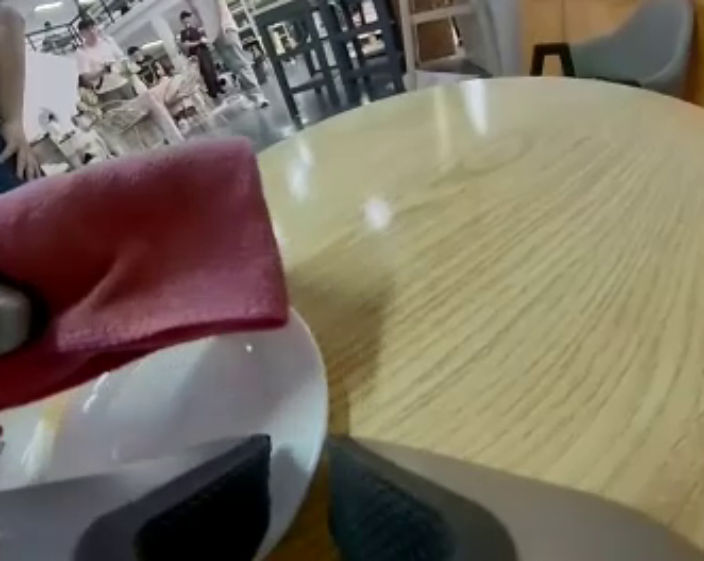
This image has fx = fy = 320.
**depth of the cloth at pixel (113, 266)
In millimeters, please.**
94 millimeters

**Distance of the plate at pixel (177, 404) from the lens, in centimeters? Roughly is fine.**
13 centimeters

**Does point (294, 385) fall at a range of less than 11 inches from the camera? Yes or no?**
yes

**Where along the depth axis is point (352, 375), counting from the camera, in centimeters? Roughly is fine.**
13 centimeters

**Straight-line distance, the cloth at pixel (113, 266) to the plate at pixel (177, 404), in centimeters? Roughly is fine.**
8 centimeters

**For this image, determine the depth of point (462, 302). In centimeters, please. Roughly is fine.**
14 centimeters

